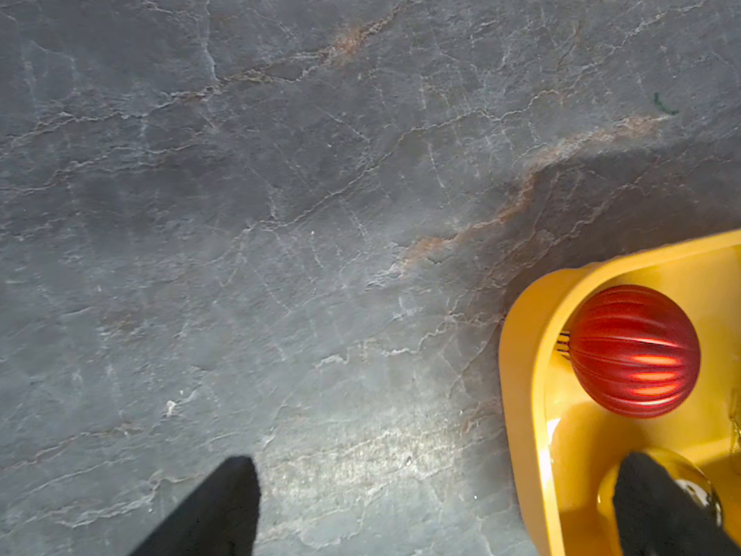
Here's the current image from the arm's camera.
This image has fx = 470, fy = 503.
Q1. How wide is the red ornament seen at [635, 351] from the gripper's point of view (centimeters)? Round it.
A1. 5

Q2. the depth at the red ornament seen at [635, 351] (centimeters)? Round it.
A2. 19

